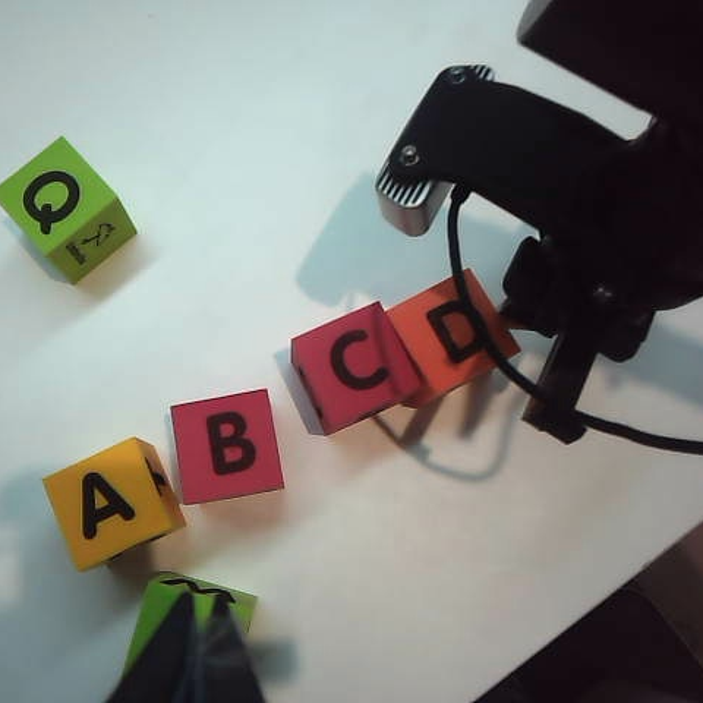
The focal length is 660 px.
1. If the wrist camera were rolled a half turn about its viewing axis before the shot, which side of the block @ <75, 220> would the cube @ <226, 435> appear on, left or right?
left
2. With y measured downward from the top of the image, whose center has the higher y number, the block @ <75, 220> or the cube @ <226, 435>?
the cube
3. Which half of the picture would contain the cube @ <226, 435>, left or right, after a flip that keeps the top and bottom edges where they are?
right
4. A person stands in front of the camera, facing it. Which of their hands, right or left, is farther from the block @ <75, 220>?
left
